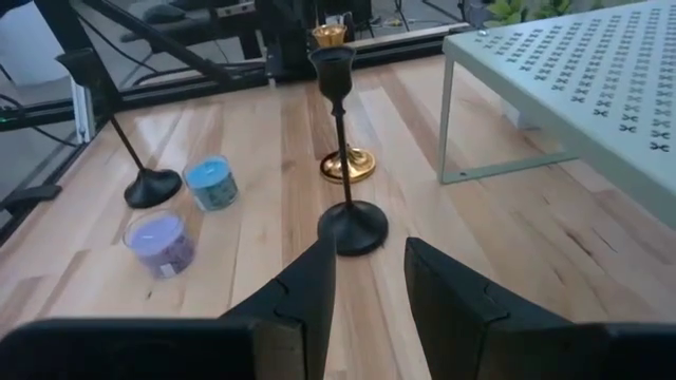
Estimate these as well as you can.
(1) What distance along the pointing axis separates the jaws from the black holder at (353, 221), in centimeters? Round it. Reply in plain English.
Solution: 19 centimetres more.
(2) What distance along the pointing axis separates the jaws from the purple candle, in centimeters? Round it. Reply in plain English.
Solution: 17 centimetres more.
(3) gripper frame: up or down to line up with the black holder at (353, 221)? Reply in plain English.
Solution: You'd move down.
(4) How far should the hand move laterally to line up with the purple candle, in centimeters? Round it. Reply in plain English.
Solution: 17 centimetres left.
